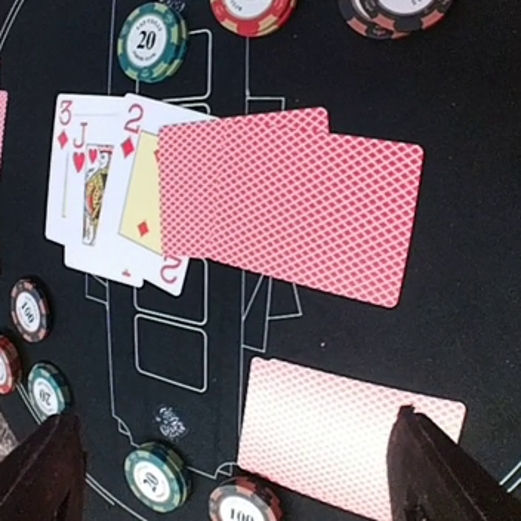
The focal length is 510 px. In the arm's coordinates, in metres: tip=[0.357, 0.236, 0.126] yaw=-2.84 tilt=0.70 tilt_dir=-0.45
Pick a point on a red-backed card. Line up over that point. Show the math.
Red-backed card: at (316, 428)
Where the gripper would land: (386, 319)
Gap right in the picture ≈ -0.029 m
Gap up in the picture ≈ -0.054 m
Picture right, in the arm's axes = (cos(yaw), sin(yaw)) = (cos(-2.84), sin(-2.84)) = (-0.955, -0.297)
Picture up, in the arm's axes = (-sin(yaw), cos(yaw)) = (0.297, -0.955)
Move = gap right × picture right + gap up × picture up = -0.029 × (-0.955, -0.297) + (-0.054) × (0.297, -0.955) = (0.012, 0.060) m
Target = tip + move = (0.357, 0.236) + (0.012, 0.060) = (0.369, 0.296) m
Distance to move = √(0.012² + 0.060²) = 0.061 m
Lined up before the move (within 0.02 m)? 0.061 ≥ 0.02, so no
